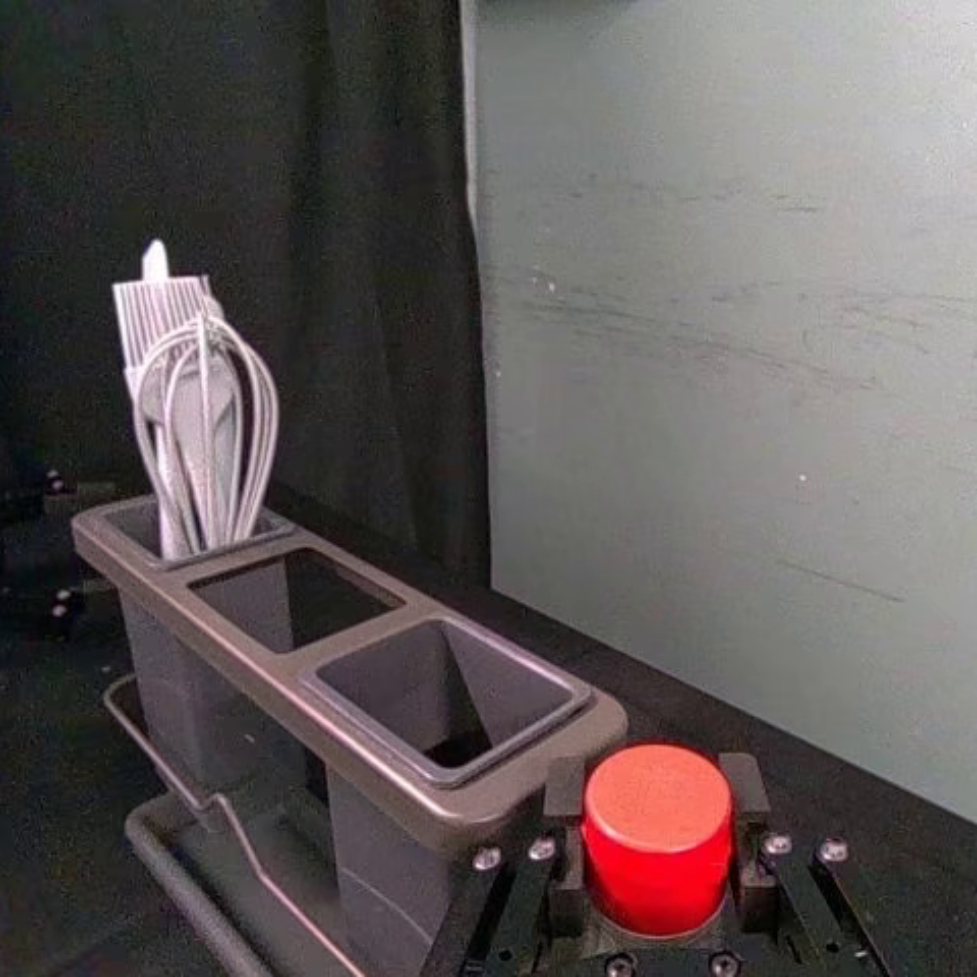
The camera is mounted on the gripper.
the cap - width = 25 millimetres
